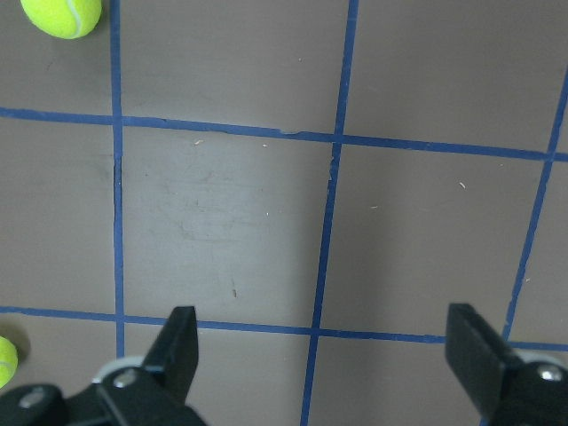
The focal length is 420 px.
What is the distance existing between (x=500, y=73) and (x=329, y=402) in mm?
441

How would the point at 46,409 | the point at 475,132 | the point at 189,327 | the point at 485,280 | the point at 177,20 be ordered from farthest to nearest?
the point at 485,280 > the point at 475,132 > the point at 177,20 > the point at 189,327 > the point at 46,409

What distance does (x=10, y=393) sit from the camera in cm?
9.2

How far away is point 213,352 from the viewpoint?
1.694ft

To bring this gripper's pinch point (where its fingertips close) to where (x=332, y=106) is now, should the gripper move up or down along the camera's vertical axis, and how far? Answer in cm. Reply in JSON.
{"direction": "up", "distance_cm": 15.1}

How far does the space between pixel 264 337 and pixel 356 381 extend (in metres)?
0.133

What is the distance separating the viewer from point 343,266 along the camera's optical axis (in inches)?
19.27

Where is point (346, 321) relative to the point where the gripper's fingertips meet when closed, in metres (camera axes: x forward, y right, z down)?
(0.349, 0.056, 0.096)

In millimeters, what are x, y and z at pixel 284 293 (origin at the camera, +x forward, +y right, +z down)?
(497, -8, 98)

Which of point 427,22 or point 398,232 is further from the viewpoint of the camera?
point 398,232

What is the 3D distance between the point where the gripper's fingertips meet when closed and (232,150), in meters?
0.320

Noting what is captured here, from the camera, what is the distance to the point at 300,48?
1.397 ft

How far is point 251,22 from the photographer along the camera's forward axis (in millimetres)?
419

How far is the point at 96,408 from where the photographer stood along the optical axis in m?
0.092

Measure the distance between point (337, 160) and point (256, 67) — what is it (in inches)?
5.09

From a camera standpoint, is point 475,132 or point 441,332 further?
point 441,332

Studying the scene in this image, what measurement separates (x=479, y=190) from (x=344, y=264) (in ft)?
0.571

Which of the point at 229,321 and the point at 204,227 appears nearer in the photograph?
the point at 204,227

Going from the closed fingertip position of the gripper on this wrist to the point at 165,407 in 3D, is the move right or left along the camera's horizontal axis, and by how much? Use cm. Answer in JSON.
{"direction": "left", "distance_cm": 3.6}

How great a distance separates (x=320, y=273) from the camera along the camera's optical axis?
49.1 centimetres

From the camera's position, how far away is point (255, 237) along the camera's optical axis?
1.567ft

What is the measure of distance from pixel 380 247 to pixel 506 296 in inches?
6.72

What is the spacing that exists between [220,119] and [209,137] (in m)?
0.023

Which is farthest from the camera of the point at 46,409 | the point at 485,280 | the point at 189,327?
the point at 485,280

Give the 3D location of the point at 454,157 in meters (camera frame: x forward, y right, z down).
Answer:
(0.458, 0.180, -0.060)

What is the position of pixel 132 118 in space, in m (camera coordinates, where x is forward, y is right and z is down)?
(0.441, -0.169, -0.099)

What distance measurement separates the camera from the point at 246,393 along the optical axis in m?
0.532
